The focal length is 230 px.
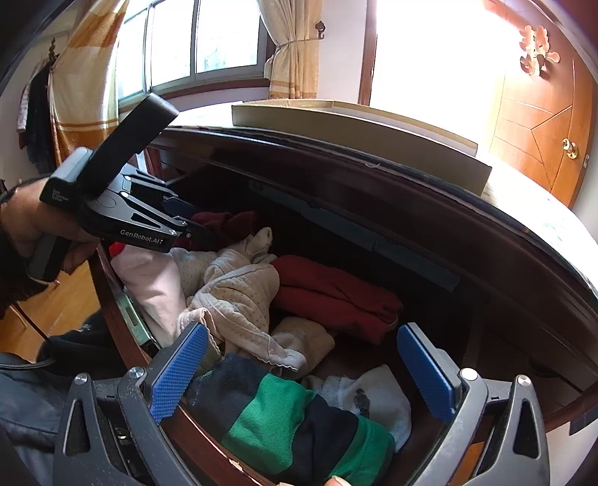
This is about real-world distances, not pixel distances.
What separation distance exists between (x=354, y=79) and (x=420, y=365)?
123.1 cm

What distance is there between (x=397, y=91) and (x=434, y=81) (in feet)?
0.75

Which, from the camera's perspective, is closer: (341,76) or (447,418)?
(447,418)

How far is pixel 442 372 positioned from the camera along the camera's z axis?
0.06 metres

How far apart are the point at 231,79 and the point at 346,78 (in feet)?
2.00

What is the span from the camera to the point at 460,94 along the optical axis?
0.77m

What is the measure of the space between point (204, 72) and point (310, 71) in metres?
0.64

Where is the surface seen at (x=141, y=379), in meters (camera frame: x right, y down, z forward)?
(-0.060, 0.046, 0.062)

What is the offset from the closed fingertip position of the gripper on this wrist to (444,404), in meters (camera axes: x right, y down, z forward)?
(0.045, 0.011, -0.077)

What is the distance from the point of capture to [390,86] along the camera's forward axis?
88.1cm

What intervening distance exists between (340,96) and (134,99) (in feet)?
4.82

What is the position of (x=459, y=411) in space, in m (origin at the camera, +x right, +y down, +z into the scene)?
(0.044, 0.043, 0.042)

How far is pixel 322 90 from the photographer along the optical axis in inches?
37.08

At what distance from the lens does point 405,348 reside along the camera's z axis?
9.1 centimetres

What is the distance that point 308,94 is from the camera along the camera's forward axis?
0.90 meters

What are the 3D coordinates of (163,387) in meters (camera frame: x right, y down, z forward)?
(-0.052, 0.049, 0.065)

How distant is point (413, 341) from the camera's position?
8.5cm

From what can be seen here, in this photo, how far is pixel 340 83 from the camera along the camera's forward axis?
0.89 meters

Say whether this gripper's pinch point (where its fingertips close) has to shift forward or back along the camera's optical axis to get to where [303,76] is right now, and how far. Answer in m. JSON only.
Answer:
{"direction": "forward", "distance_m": 0.696}

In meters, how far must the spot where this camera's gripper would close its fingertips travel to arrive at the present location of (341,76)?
1.21

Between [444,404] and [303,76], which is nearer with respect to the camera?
[444,404]

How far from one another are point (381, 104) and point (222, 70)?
2.919 feet

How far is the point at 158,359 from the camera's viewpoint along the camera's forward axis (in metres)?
0.07
